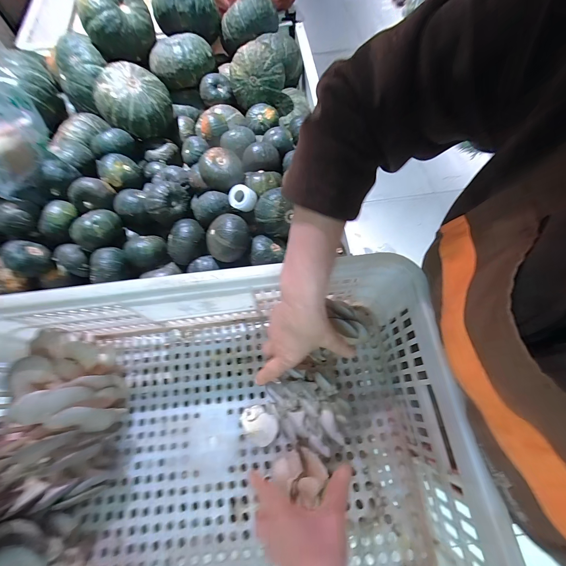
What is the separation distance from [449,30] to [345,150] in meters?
0.097

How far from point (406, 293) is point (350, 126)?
206mm

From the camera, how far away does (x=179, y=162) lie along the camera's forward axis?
80.9 centimetres

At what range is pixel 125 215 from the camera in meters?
0.598

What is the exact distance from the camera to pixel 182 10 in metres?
0.760

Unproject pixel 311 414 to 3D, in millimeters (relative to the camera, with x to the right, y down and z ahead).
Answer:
(38, 177, 363)

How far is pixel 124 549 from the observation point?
368 mm

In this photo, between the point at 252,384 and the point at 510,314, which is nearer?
the point at 510,314

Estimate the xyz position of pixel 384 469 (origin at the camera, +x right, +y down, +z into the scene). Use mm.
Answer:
(148, 273, 395)

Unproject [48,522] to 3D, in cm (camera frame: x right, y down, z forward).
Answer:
(-29.6, 30.3, 34.2)

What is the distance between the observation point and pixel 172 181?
2.078ft

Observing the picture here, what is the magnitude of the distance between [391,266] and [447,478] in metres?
0.244

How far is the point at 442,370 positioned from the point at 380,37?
0.316 m

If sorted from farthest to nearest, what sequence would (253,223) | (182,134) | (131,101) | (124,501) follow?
(182,134), (131,101), (253,223), (124,501)

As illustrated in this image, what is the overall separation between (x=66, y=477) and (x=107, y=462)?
0.176 feet

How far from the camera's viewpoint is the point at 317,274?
0.939 ft

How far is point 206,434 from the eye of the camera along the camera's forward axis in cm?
41.7

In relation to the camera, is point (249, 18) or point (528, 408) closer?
point (528, 408)

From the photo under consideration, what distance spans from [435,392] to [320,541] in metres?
0.187

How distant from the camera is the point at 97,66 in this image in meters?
0.716

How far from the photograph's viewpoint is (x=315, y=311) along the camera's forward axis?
29.7cm

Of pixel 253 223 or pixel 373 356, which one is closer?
pixel 373 356

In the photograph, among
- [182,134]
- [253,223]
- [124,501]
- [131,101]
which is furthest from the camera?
[182,134]
